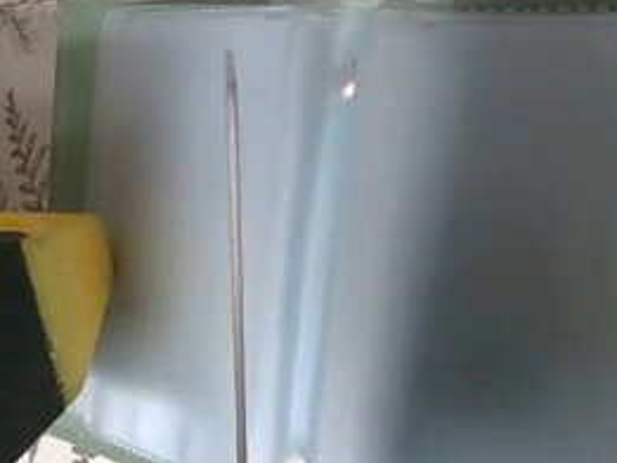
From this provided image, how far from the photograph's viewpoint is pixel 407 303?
0.529 feet

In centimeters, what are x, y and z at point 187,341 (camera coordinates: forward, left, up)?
(19.6, 2.6, -2.3)

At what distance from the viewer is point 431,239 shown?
156mm

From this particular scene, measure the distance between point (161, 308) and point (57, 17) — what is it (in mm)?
85

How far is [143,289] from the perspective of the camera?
20.7 cm

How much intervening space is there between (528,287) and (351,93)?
0.05 metres

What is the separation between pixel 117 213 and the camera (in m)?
0.21

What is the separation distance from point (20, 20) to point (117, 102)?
2.08 inches

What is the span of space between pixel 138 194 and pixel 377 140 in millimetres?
69

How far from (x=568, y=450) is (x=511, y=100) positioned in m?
0.05

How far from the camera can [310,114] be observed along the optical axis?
0.17m

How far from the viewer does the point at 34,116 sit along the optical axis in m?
0.24

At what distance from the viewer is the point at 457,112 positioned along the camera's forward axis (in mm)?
152

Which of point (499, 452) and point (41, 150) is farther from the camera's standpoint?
point (41, 150)

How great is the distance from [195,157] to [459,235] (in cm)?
6.7

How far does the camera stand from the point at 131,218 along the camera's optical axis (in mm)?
211

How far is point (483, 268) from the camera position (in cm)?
15.1

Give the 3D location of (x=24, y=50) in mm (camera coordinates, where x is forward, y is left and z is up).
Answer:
(244, 77, 49)

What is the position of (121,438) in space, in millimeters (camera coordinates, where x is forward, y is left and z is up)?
(213, 44, -48)

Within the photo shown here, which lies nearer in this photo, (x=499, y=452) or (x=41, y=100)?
(x=499, y=452)
